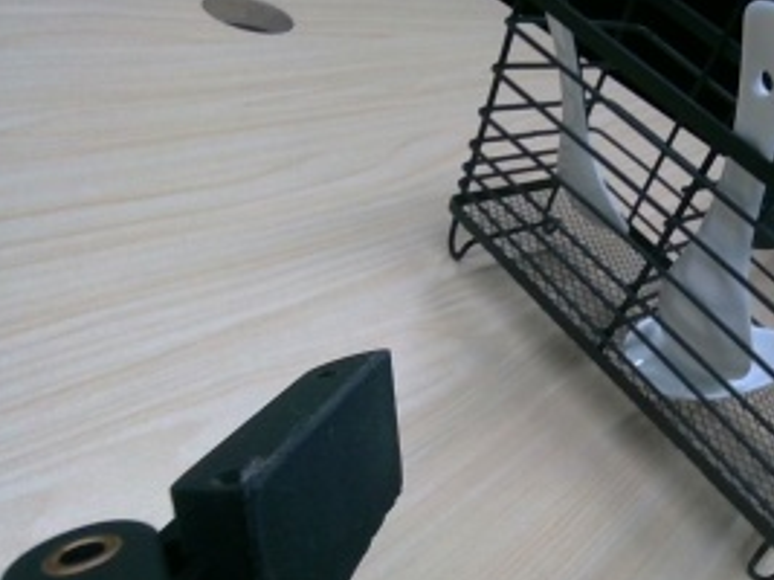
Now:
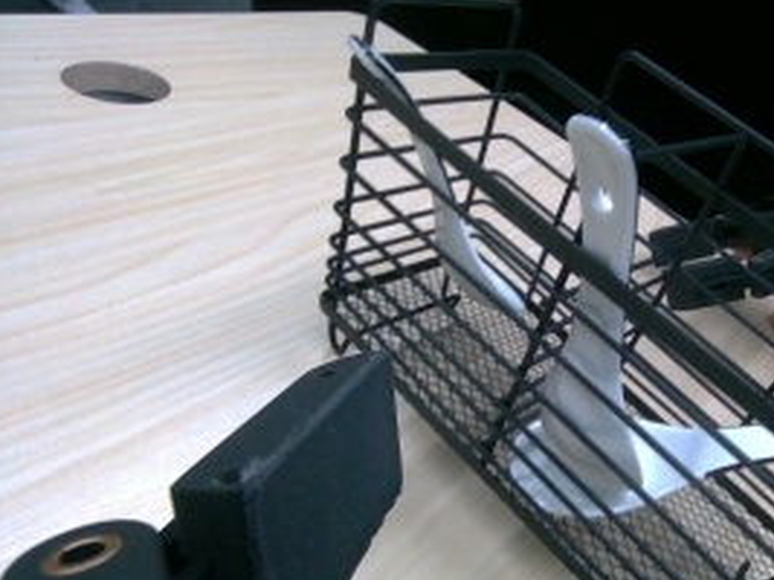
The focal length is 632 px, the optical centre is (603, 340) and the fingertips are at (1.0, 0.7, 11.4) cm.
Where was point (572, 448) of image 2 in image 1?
[696, 326]
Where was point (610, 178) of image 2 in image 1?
out of view
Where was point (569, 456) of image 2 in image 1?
[693, 338]
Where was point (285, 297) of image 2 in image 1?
[408, 206]
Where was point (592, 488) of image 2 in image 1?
[714, 366]
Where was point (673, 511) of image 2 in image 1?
[764, 411]
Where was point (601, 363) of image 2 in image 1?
[737, 241]
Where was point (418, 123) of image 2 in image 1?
[575, 20]
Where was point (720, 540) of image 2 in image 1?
out of view
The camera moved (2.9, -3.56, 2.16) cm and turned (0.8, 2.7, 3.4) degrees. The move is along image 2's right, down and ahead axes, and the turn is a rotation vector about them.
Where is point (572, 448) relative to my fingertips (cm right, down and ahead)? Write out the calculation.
Same point in image 1: (696, 326)
Lens distortion: small
Corrected for the turn = (696, 326) rotated by (-0.8, -2.7, -3.4) degrees = (665, 330)
Disparity in y = 330 − 448 = -118 px
Pixels from centre = 330 − 340 = -10 px
Depth = (focal length × move down − pixels from centre × move ahead) / disparity = (632 × (-3.56) − (-10) × 2.16) / (-118) = (-2249.92 − (-21.6)) / (-118) = -2228.32 / (-118) = 18.9 cm
Right of the camera = (x − centre x) × depth / focal length = (572 − 603) × 18.9 / 632 = -0.9 cm
Down from the camera = (y − centre y) × depth / focal length = (448 − 340) × 18.9 / 632 = 3.2 cm
From the fingertips = (right, down, depth) − fingertips = (-0.9, 3.2, 18.9) − (1.0, 0.7, 11.4) = (-1.9, 2.5, 7.5) cm
Is that point where the fingertips would close? no
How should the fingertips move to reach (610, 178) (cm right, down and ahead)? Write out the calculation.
Same point in image 1: out of view, so can't triangulate
Estimated depth ≈ 13.5 cm
Right of the camera = (x − centre x) × depth / focal length = (610 − 603) × 13.5 / 632 = 0.1 cm
Down from the camera = (y − centre y) × depth / focal length = (178 − 340) × 13.5 / 632 = -3.5 cm
From the fingertips = (right, down, depth) − fingertips = (0.1, -3.5, 13.5) − (1.0, 0.7, 11.4) = (-0.9, -4.2, 2.1) cm
Is that point where the fingertips would close? no
